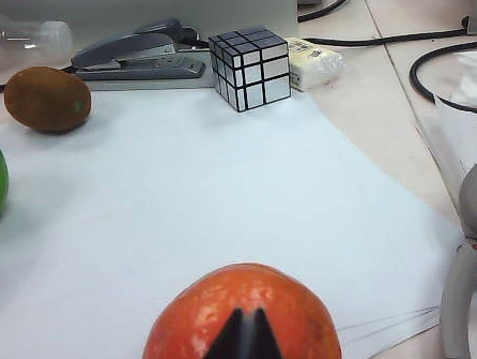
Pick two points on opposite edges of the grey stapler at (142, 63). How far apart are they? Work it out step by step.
Physical span ≈ 6.3 cm
Edge pixels: (141, 27), (143, 88)
Span in the image = √((143 − 141)² + (88 − 27)²) = 61 px
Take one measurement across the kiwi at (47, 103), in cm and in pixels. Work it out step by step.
Physical span ≈ 5.6 cm
Edge pixels: (47, 68), (47, 132)
Span in the image = 132 − 68 = 64 px
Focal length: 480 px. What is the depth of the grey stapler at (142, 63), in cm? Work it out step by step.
Depth = focal length × physical span / span in the image = 480 × 6.3 / 61 = 49.6 cm
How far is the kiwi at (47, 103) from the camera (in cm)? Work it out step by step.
Depth = focal length × physical span / span in the image = 480 × 5.6 / 64 = 42.0 cm
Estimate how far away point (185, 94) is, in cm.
49.2
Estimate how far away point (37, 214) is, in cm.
34.3
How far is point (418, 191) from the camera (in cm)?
34.6
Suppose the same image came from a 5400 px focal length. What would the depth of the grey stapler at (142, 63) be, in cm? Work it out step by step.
Depth = focal length × physical span / span in the image = 5400 × 6.3 / 61 = 557.7 cm
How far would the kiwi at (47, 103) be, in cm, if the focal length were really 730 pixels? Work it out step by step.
Depth = focal length × physical span / span in the image = 730 × 5.6 / 64 = 63.9 cm
